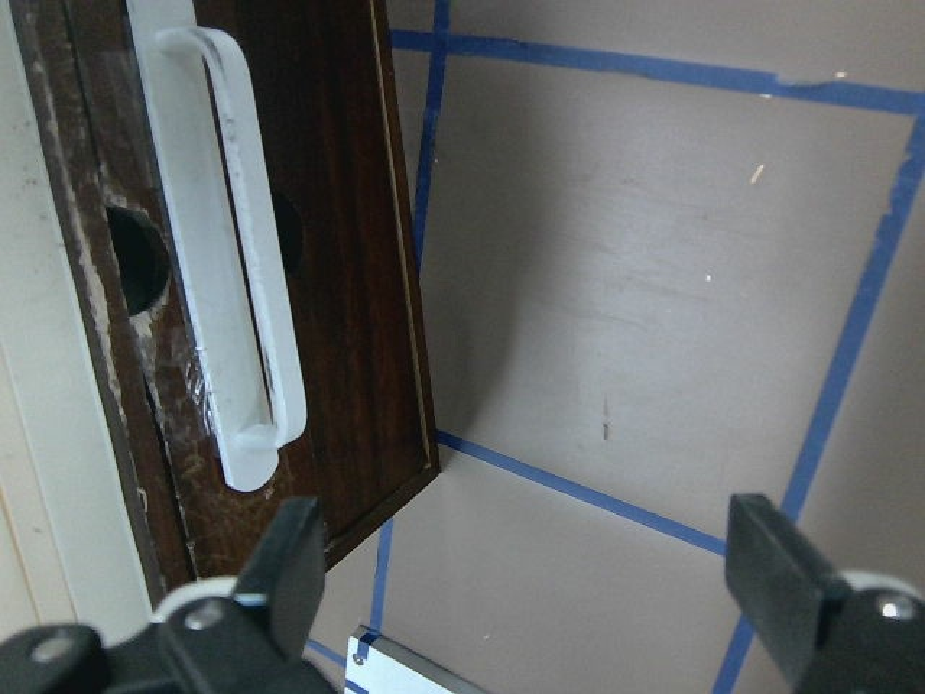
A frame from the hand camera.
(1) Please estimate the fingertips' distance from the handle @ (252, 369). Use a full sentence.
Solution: The gap between the jaw tips and the handle @ (252, 369) is about 6.6 inches.
